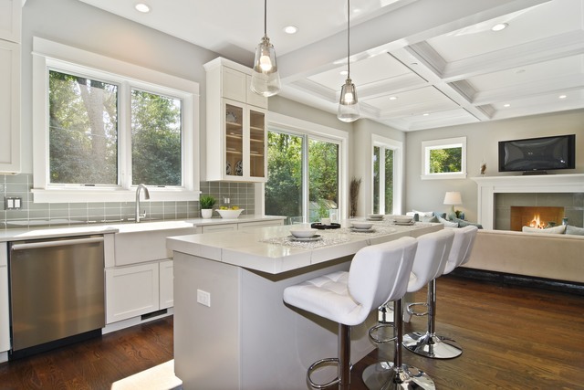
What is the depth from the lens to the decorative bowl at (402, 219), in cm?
300.0
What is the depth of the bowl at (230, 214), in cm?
379.0
